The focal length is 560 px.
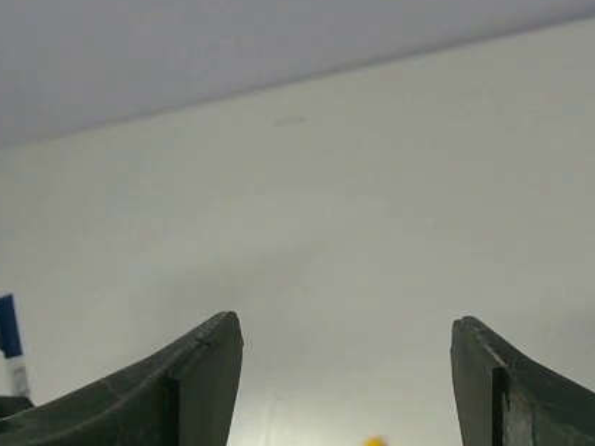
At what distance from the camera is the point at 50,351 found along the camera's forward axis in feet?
1.828

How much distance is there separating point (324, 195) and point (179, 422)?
1.485 ft

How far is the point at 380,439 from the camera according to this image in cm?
38.0

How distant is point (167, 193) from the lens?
64.1 cm

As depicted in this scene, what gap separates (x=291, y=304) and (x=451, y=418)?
0.170 metres

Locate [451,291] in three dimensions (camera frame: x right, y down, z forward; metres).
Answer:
(0.122, 0.054, 0.430)

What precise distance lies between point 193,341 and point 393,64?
566 mm

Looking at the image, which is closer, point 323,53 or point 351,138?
point 351,138

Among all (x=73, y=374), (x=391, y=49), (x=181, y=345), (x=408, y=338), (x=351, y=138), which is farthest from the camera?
(x=391, y=49)

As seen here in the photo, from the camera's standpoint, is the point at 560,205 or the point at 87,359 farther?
the point at 87,359

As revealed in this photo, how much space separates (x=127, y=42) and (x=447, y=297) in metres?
0.467

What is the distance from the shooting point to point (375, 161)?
551 mm

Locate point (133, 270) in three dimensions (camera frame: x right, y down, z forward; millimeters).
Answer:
(-163, 48, 584)

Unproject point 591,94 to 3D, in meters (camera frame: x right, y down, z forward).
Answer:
(0.274, -0.121, 0.500)

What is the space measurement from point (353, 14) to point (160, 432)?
0.576 metres

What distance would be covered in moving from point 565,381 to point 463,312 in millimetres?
337

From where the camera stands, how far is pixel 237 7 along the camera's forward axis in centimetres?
61.6

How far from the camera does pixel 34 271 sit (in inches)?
25.23

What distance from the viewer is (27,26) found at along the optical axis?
2.198 ft

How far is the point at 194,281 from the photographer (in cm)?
54.3

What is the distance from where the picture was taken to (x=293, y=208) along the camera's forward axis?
554mm

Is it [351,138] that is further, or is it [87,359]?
[351,138]

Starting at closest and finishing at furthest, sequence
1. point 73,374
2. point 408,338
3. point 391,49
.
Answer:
1. point 408,338
2. point 73,374
3. point 391,49
